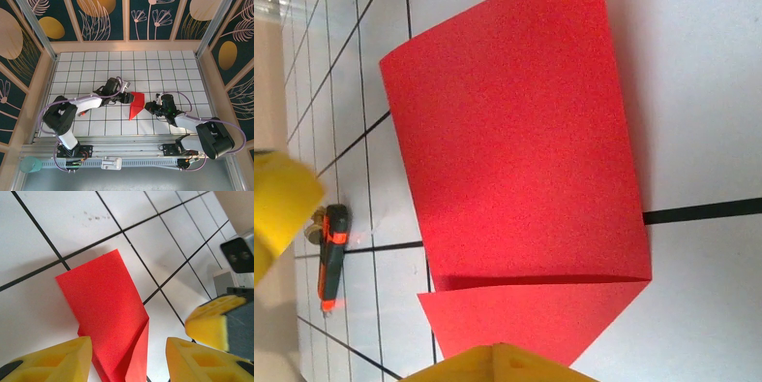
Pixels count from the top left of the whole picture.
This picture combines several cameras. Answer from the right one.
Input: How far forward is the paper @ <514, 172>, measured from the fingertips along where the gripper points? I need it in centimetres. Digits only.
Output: 6.9
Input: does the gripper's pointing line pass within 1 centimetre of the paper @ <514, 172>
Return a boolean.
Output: False
